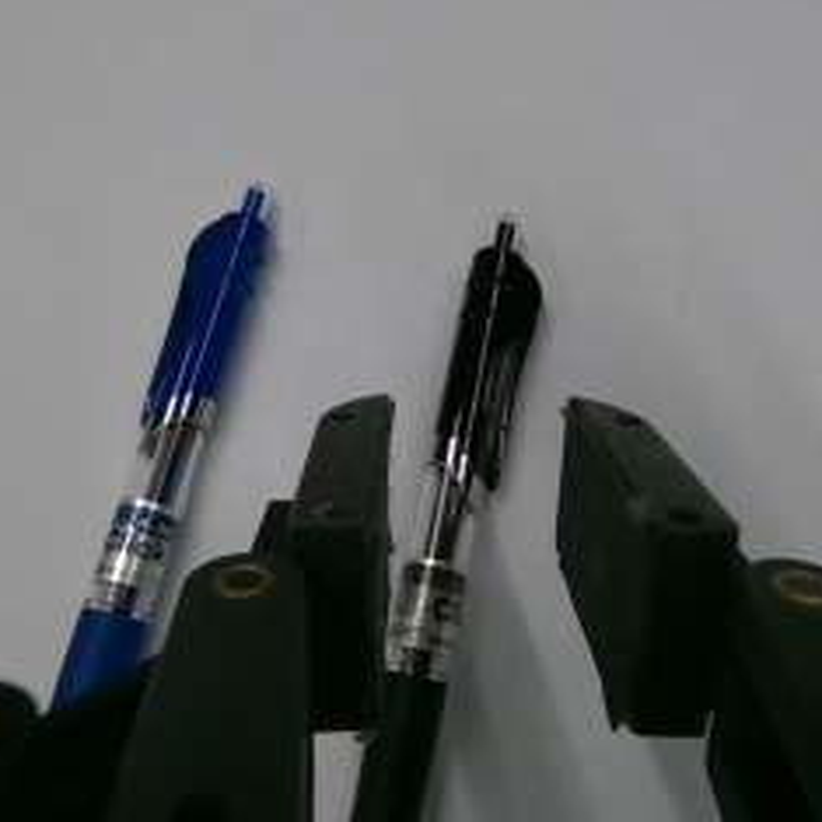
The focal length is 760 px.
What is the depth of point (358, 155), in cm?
18.2
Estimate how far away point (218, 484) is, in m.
0.151
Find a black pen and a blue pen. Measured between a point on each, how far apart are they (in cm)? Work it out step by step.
Black pen: pixel (501, 292), depth ≈ 15.5 cm
Blue pen: pixel (225, 257), depth ≈ 16.1 cm
Difference across the image ≈ 5.8 cm
Depth difference = 16.1 - 15.5 = 0.6 cm
Straight-line distance = √(difference across the image² + depth difference²) = √(5.8² + 0.6²) = 5.8 cm
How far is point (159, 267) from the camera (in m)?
0.172
